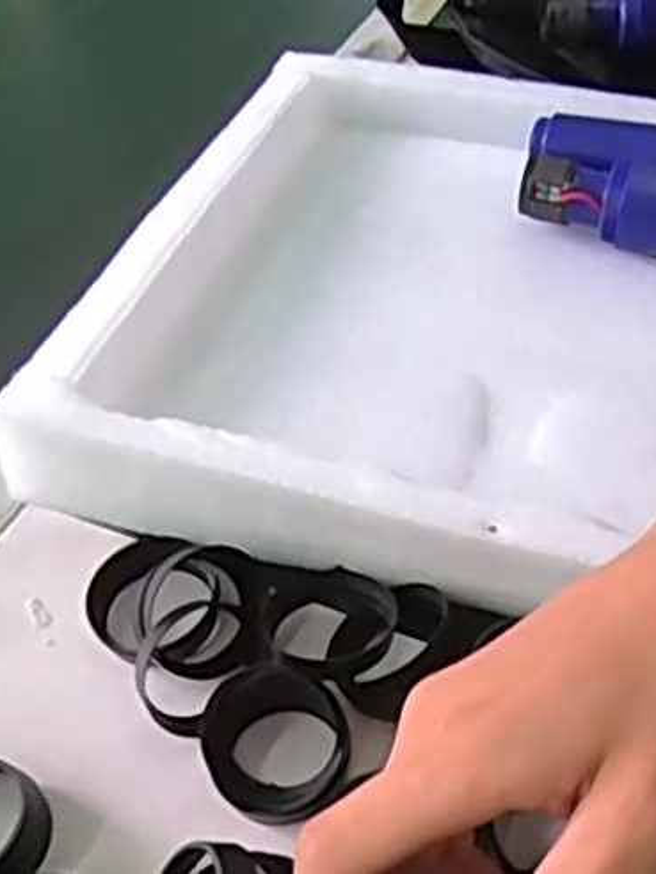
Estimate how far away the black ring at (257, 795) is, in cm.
34.1
